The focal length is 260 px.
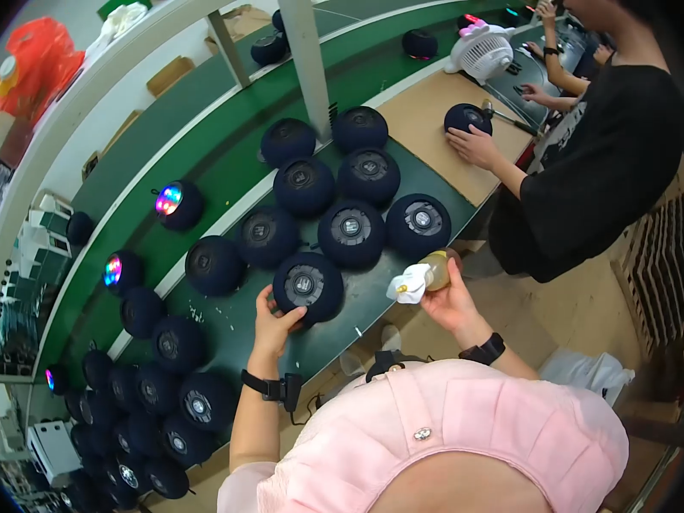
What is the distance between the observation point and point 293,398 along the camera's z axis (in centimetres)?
40.4

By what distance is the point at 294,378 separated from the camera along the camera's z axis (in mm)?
420

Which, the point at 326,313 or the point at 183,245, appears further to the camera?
the point at 183,245

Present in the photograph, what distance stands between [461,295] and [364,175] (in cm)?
29.8

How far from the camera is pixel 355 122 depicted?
21.85 inches

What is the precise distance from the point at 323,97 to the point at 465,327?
21.41 inches

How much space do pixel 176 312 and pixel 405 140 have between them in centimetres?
73.9

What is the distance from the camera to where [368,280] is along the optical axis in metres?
0.56

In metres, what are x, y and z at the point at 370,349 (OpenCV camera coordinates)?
(0.139, 0.454, 1.231)

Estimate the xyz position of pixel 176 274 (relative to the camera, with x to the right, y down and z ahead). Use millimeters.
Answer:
(-424, 44, 579)

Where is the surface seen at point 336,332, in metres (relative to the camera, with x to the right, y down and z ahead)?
(-0.012, 0.158, 0.530)

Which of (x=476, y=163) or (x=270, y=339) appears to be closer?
(x=270, y=339)

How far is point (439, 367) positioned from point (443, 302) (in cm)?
19.2

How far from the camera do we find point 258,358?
38.9 centimetres

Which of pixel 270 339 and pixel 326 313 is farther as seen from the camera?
pixel 326 313

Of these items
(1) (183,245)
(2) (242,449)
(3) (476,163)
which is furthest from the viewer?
(1) (183,245)

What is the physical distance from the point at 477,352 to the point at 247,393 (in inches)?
14.37

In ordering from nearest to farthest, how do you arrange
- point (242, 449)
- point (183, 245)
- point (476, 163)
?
point (242, 449), point (476, 163), point (183, 245)

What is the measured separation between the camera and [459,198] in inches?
22.98

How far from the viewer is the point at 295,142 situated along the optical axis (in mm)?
583

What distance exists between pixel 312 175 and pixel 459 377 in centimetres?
45.1

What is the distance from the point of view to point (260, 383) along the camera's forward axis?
0.37m

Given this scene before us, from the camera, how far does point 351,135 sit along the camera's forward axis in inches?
21.78
